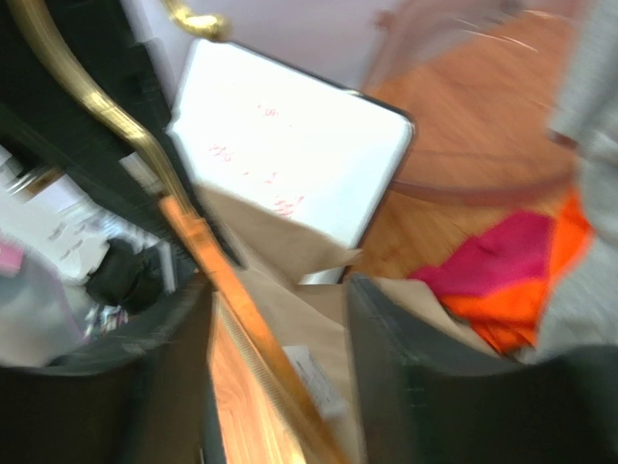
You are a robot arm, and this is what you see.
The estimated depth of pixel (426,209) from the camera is 0.597 meters.
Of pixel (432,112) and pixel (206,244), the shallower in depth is pixel (206,244).
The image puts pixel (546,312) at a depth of 0.349 meters.
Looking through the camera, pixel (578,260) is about 0.364 meters away.
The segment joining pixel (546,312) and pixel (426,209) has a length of 0.267 meters.
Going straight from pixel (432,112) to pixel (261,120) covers 0.291 meters.
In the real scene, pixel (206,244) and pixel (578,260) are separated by 0.341 meters, point to point.
